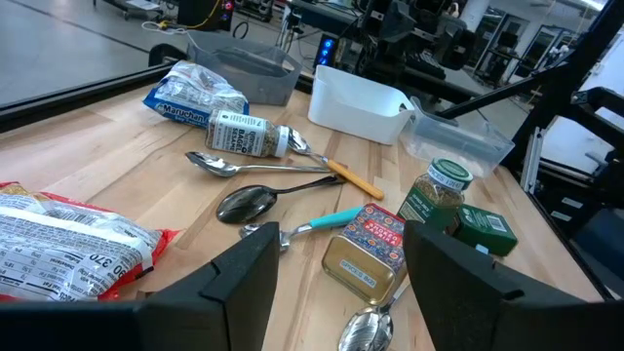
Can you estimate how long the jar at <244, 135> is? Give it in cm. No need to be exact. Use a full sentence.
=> In real life, the jar at <244, 135> is about 10 cm long.
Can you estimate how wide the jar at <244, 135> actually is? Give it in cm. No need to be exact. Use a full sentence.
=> The span of the jar at <244, 135> from edge to edge is 5 cm.
